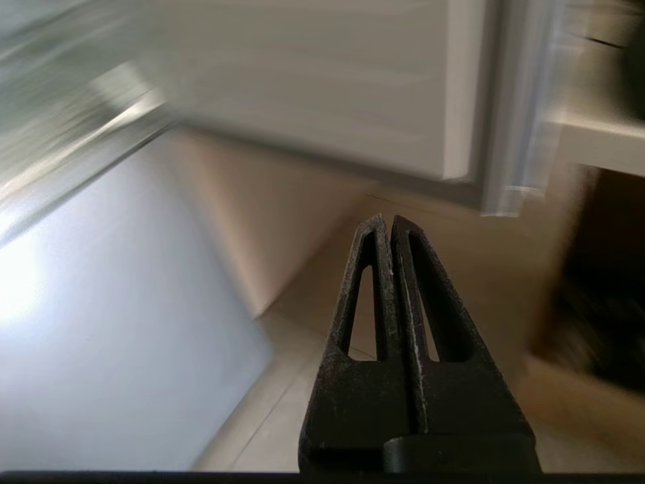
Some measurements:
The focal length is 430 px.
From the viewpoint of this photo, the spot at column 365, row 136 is 46.7 cm away.
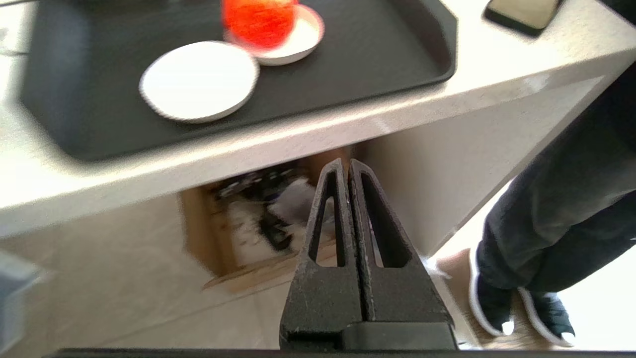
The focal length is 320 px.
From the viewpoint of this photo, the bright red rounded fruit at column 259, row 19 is 30.8 cm away.
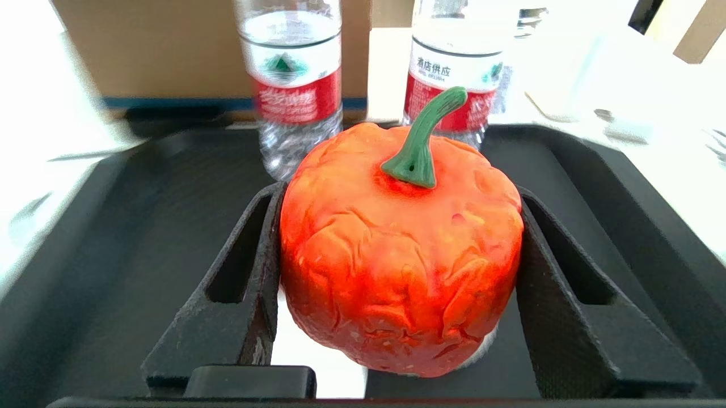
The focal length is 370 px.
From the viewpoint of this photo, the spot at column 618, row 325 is 7.0 cm away.
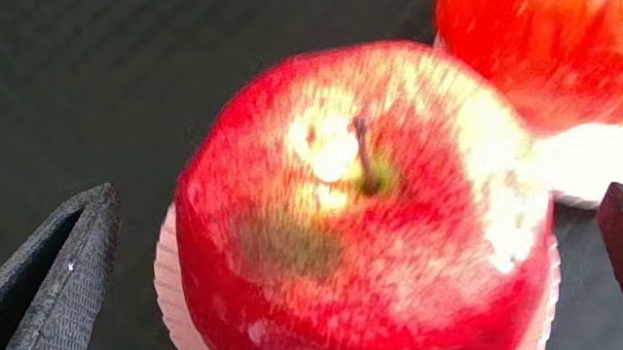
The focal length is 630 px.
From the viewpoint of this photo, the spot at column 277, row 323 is 9.4 cm away.
